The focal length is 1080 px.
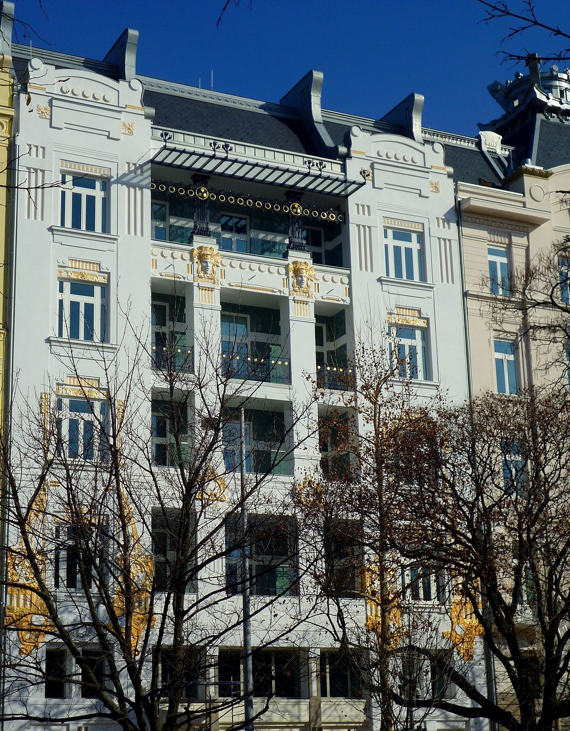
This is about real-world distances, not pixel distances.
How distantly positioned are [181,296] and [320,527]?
11839 millimetres

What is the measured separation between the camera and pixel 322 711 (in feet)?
109

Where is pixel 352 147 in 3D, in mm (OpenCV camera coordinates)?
(2530, -8109, 40312)

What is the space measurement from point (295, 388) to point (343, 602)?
723 cm

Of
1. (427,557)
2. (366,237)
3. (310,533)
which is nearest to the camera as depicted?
(427,557)

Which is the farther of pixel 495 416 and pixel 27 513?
pixel 495 416

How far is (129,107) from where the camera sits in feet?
121

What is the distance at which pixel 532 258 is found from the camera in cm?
4159

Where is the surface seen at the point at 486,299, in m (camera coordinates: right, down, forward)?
(7.66, -2.50, 41.06)

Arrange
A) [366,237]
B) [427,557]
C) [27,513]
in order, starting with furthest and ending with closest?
[366,237]
[427,557]
[27,513]

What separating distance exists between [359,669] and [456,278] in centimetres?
1903

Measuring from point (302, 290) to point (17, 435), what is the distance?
11928 mm

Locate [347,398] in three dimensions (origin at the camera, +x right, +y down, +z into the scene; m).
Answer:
(2.16, 1.13, 37.22)

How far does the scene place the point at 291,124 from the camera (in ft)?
141

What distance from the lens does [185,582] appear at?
1630cm

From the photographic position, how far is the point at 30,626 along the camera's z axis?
20234 millimetres

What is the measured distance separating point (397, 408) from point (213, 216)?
9.66 metres

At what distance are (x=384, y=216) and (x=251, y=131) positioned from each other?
6089mm

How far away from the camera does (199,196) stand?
3684cm

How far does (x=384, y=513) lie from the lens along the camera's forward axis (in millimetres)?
27688

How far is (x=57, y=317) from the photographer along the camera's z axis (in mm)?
33750

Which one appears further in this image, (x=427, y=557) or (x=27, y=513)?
(x=427, y=557)

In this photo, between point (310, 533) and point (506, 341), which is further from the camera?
point (506, 341)
